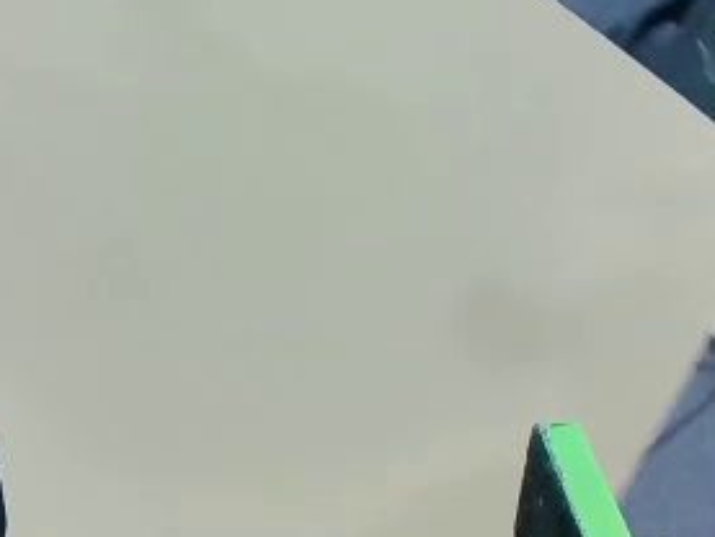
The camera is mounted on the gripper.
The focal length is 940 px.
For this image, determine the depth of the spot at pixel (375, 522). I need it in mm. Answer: 572 mm.
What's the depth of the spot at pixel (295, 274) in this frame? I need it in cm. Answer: 58.3 cm.
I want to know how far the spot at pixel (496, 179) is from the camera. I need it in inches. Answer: 24.4 in.
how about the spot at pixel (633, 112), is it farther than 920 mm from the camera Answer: Nope.
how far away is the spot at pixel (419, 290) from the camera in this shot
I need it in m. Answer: 0.597 m.
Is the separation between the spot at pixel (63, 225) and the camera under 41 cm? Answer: Nope.
